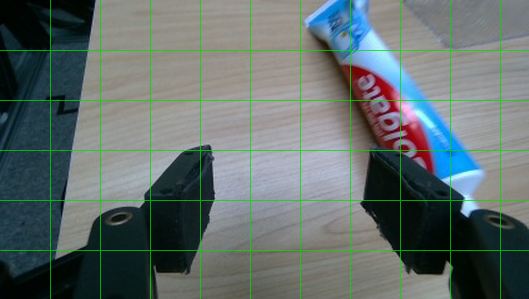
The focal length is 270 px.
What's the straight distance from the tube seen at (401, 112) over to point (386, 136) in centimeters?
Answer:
1.5
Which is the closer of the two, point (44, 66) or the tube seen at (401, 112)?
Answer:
tube seen at (401, 112)
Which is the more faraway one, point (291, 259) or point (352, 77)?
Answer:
point (352, 77)
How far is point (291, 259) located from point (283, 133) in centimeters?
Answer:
7.8
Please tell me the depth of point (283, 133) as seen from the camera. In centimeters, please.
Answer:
17.9
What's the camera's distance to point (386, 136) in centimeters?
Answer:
15.2
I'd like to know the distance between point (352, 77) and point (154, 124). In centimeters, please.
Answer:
13.4
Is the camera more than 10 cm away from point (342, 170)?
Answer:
Yes
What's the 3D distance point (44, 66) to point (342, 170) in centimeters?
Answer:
134.0
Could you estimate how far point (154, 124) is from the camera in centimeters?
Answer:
17.9
